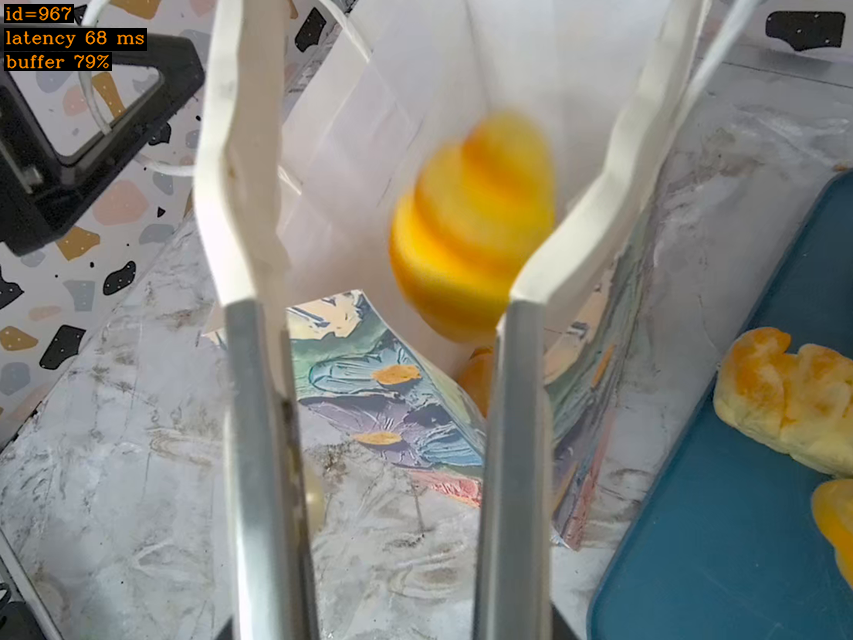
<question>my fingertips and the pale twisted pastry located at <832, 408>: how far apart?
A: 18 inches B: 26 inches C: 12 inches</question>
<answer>C</answer>
